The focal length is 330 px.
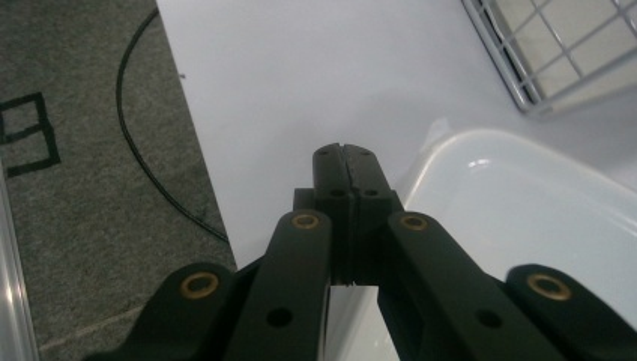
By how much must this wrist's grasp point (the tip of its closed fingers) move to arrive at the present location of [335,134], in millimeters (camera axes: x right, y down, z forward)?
(4, -19, 63)

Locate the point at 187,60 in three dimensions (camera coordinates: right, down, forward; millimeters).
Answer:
(-70, -64, 174)

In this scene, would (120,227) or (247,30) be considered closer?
(247,30)

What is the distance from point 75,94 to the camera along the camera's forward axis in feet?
2.650

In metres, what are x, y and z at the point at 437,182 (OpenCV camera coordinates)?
(0.062, 0.001, 0.169)

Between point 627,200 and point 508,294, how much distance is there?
0.583 ft

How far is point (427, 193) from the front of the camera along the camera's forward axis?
0.168 metres

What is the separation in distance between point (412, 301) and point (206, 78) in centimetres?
15.4

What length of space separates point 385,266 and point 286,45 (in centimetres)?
14.2

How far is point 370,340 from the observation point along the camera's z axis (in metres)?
0.149

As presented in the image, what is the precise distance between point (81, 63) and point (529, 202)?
1019 mm

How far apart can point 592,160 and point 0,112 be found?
111.1 cm

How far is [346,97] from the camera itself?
0.177 meters

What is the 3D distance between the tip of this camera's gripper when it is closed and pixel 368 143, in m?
0.069

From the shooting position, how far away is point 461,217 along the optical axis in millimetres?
167

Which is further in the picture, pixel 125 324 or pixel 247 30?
pixel 125 324

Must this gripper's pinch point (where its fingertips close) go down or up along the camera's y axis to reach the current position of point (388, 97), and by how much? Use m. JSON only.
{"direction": "up", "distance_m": 0.041}

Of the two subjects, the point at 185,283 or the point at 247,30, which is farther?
the point at 247,30

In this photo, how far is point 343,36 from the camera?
0.185 meters

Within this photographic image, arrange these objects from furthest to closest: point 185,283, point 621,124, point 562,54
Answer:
point 621,124 → point 562,54 → point 185,283

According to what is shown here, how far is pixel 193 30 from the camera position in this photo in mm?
177

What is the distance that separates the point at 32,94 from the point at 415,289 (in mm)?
1060

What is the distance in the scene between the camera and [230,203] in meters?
0.160

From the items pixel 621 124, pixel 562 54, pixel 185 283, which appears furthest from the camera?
pixel 621 124

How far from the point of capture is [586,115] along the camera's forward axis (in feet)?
0.614

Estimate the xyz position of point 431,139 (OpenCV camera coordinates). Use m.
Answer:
(0.061, -0.022, 0.175)

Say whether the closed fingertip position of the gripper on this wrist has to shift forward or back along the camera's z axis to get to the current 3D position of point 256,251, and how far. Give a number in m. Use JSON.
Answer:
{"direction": "forward", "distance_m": 0.048}
